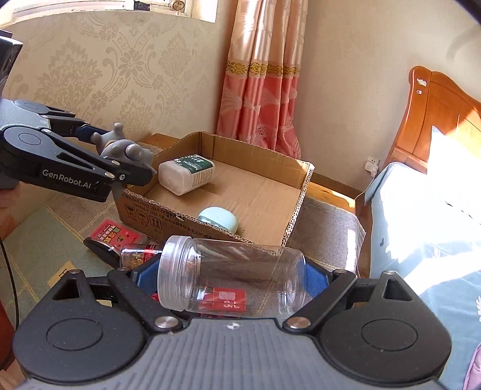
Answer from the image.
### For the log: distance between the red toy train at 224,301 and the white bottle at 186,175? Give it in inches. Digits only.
10.4

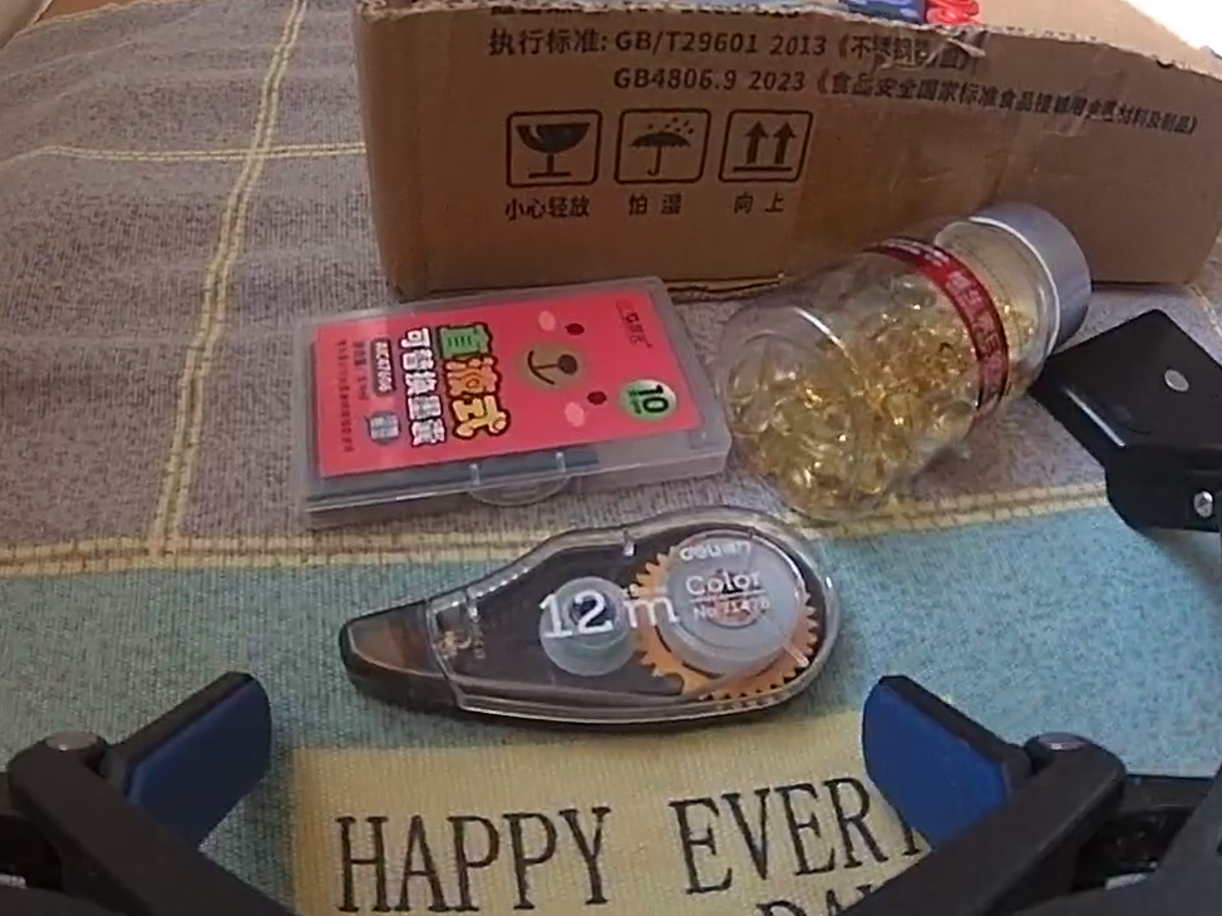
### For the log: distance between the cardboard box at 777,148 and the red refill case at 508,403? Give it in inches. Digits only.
3.3

